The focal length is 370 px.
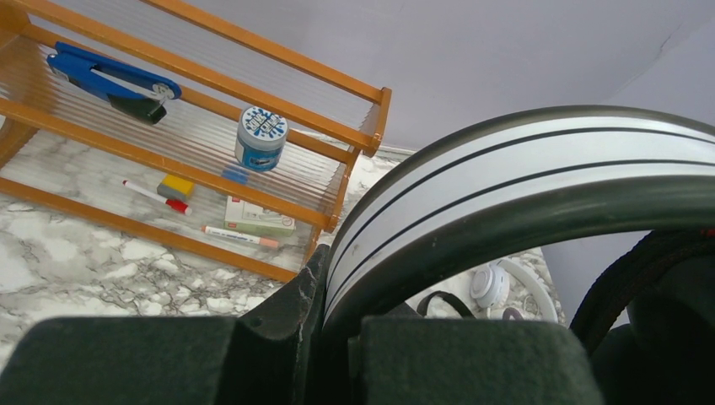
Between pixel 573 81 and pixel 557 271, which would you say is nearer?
pixel 573 81

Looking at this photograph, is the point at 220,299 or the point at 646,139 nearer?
the point at 646,139

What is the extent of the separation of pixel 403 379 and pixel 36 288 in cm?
63.8

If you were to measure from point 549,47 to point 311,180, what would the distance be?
496 mm

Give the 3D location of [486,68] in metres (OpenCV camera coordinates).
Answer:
(0.237, -0.261, 0.687)

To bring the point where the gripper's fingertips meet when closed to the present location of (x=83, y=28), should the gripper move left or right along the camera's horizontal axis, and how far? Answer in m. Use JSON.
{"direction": "left", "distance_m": 0.272}

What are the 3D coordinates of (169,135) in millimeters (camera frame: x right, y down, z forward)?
(-265, -99, 502)

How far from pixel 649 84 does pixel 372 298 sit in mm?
901

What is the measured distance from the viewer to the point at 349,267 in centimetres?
8.3

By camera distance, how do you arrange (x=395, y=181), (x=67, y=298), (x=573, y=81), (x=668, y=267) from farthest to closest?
(x=573, y=81), (x=67, y=298), (x=668, y=267), (x=395, y=181)

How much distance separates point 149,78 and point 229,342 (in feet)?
1.870

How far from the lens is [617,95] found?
0.778 m

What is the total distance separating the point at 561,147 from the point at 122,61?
1.938 feet

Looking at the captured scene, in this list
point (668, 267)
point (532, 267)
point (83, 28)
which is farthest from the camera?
point (532, 267)

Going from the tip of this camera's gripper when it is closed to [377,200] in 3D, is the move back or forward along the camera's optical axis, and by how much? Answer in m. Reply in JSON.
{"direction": "back", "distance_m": 0.060}

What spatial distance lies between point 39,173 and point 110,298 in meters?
0.230

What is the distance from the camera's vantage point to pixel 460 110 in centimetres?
78.5

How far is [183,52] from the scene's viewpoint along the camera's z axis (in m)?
0.424

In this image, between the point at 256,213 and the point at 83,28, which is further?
the point at 256,213

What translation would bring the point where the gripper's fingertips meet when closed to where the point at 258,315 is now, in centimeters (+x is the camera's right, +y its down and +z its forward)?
(-1.4, 0.4, -7.3)

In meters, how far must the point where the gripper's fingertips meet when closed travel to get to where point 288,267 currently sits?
0.497

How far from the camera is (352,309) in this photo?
7.7 cm

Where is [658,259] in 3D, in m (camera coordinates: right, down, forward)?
(0.089, 0.016, 0.108)

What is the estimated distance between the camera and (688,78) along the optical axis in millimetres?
658

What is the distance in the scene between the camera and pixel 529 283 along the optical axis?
79.3cm

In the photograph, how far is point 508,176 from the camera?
66 millimetres

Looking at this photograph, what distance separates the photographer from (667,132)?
2.85 inches
